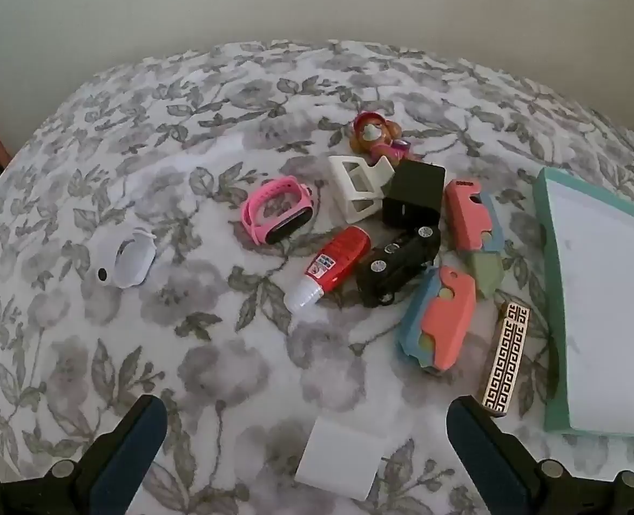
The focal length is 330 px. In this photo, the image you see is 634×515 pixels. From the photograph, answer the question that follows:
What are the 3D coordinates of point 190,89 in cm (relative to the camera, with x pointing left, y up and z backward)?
(17.9, 25.4, -42.0)

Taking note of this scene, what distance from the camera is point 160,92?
433mm

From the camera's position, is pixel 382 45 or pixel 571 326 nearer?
pixel 571 326

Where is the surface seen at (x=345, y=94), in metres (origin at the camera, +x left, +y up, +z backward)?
(-0.036, 0.198, -0.366)

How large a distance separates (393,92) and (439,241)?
0.775ft

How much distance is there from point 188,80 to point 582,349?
1.929ft

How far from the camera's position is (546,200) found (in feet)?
0.773

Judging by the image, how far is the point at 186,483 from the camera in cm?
16.6

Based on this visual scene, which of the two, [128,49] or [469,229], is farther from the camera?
[128,49]

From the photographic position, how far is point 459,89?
14.61 inches

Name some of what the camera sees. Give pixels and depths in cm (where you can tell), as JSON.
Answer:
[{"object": "black box", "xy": [415, 192], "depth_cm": 23.0}, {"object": "white holder", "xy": [355, 187], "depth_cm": 25.2}, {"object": "pink watch", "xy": [280, 208]}, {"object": "white case", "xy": [128, 257], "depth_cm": 25.6}, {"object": "white plug block", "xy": [343, 459], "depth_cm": 15.3}, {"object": "black toy car", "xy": [401, 266], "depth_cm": 21.4}]

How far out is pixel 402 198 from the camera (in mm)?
226

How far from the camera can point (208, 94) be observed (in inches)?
15.87

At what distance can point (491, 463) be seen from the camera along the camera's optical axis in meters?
0.065

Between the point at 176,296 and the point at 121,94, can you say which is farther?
the point at 121,94

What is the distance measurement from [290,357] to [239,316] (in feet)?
0.158

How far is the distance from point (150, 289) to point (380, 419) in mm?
201

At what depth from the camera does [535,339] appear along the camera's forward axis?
203 millimetres
